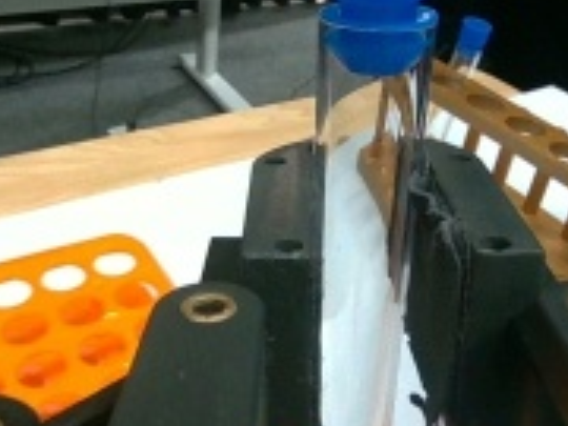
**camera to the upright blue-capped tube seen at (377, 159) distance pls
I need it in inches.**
About 3.0 inches

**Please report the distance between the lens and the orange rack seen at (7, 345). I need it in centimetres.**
About 25.9 centimetres

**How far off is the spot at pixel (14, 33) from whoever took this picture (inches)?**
About 83.2 inches

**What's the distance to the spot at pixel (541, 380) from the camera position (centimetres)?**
About 7.3 centimetres

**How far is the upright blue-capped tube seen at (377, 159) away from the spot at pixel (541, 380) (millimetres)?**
About 29 millimetres

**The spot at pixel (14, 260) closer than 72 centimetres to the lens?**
Yes

